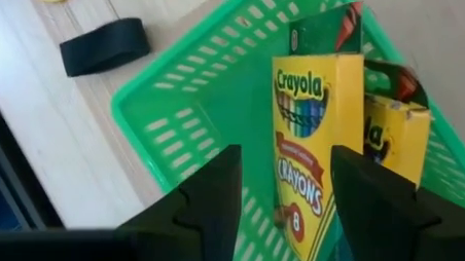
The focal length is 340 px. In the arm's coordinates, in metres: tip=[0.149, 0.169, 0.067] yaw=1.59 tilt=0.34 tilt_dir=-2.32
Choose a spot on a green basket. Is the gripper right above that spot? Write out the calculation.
Green basket: pixel (192, 108)
Going straight down, the gripper lands at: (303, 138)
Offset right in the image ≈ -0.067 m
Offset up in the image ≈ 0.005 m
Image right, in the arm's axes = (cos(yaw), sin(yaw)) = (cos(1.59), sin(1.59)) = (-0.019, 1.000)
Image up, in the arm's axes = (-sin(yaw), cos(yaw)) = (-1.000, -0.019)
Move = offset right × image right + offset up × image up = -0.067 × (-0.019, 1.000) + 0.005 × (-1.000, -0.019) = (-0.004, -0.067) m
New position = tip + move = (0.149, 0.169) + (-0.004, -0.067) = (0.145, 0.102) m
Distance to move = √((-0.004)² + (-0.067)²) = 0.067 m
Lined up (within 0.02 m)? 0.067 ≥ 0.02, so no
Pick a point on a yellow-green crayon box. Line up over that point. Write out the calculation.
Yellow-green crayon box: pixel (318, 80)
Going straight down, the gripper lands at: (303, 138)
Offset right in the image ≈ 0.006 m
Offset up in the image ≈ 0.025 m
Image right, in the arm's axes = (cos(yaw), sin(yaw)) = (cos(1.59), sin(1.59)) = (-0.019, 1.000)
Image up, in the arm's axes = (-sin(yaw), cos(yaw)) = (-1.000, -0.019)
Move = offset right × image right + offset up × image up = 0.006 × (-0.019, 1.000) + 0.025 × (-1.000, -0.019) = (-0.025, 0.006) m
New position = tip + move = (0.149, 0.169) + (-0.025, 0.006) = (0.124, 0.175) m
Distance to move = √((-0.025)² + 0.006²) = 0.026 m
Already lined up (within 0.02 m)? 0.026 ≥ 0.02, so no
